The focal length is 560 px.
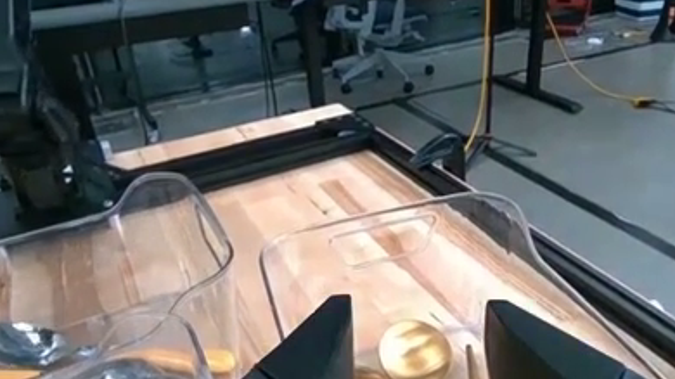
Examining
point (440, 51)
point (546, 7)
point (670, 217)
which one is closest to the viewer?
point (670, 217)

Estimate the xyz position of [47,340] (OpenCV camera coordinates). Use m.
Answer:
(-0.209, 0.110, 0.414)

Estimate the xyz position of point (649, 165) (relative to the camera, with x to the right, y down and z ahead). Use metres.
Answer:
(1.416, -0.111, 2.429)

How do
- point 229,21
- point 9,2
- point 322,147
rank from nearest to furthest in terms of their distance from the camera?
point 9,2 → point 322,147 → point 229,21

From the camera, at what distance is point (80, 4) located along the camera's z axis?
0.97m

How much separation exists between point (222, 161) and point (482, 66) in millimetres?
3249

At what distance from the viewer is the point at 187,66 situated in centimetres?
362.9

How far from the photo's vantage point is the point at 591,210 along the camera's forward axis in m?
2.14

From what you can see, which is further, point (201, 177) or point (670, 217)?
point (670, 217)

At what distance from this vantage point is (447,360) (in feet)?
1.18

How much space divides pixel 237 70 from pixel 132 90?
0.64 metres

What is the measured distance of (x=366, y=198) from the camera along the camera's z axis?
604 mm

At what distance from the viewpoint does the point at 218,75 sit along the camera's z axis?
142.07 inches

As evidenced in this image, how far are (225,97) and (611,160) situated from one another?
227.4 centimetres

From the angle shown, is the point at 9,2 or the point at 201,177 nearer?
the point at 9,2

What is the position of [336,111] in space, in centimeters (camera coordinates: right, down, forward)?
(0.1, -11.1, 81.3)

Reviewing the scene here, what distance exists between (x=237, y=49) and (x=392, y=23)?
3.317 ft

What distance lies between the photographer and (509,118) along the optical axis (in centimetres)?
304.5

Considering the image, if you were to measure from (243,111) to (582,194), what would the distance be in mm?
1959

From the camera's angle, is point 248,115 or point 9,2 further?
point 248,115

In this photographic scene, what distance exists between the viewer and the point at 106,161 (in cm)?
71.0

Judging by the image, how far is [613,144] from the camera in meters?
2.66

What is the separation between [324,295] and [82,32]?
0.68 metres
